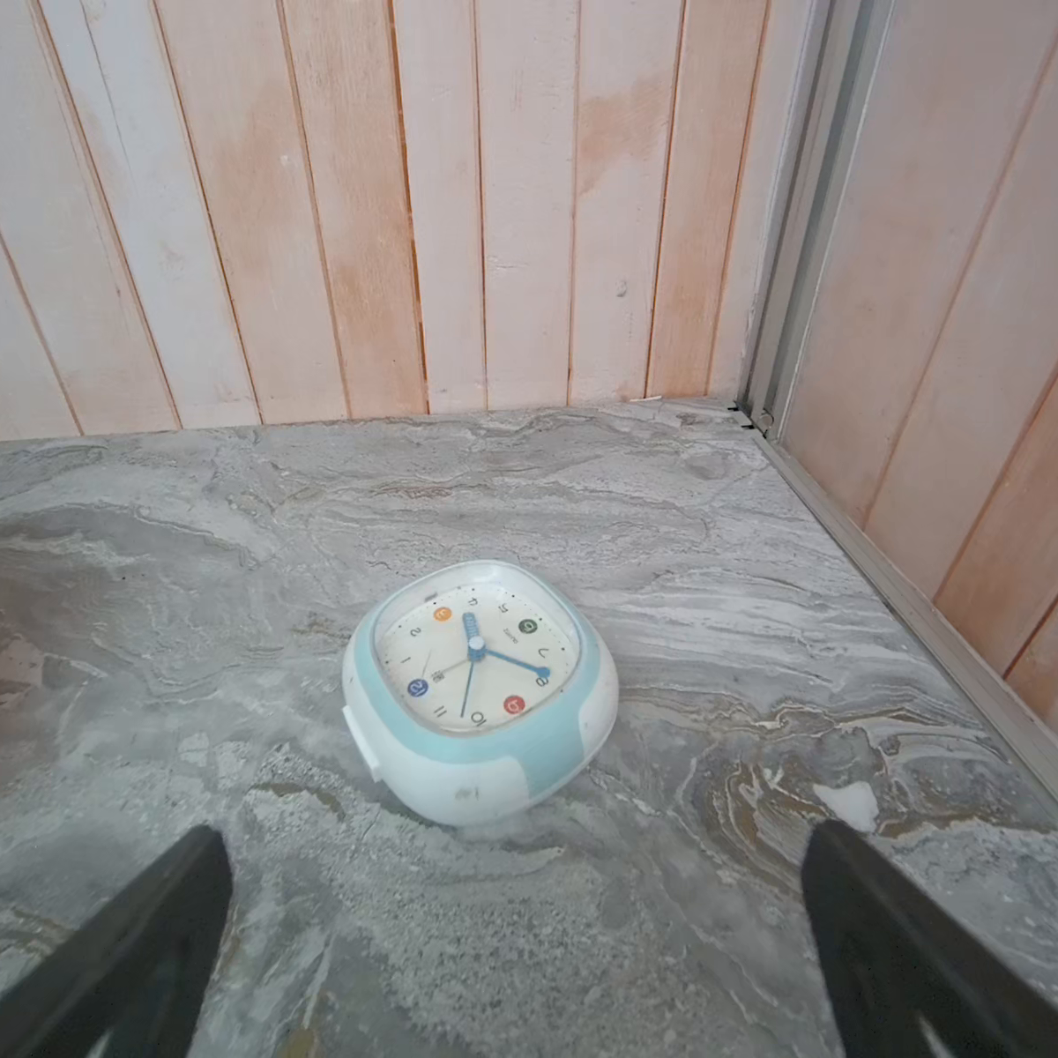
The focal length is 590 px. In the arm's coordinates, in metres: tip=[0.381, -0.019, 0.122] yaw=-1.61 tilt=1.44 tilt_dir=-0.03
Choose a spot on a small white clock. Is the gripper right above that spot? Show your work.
Small white clock: at (478, 670)
Where the gripper would land: below the picture
Gap right in the picture ≈ -0.013 m
Gap up in the picture ≈ 0.107 m
Picture right, in the arm's axes = (cos(yaw), sin(yaw)) = (cos(-1.61), sin(-1.61)) = (-0.039, -0.999)
Picture up, in the arm's axes = (-sin(yaw), cos(yaw)) = (0.999, -0.039)
Move = gap right × picture right + gap up × picture up = -0.013 × (-0.039, -0.999) + 0.107 × (0.999, -0.039) = (0.107, 0.009) m
New position = tip + move = (0.381, -0.019) + (0.107, 0.009) = (0.488, -0.010) m
Length of the move = √(0.107² + 0.009²) = 0.107 m
Lined up (within 0.02 m)? 0.107 ≥ 0.02, so no
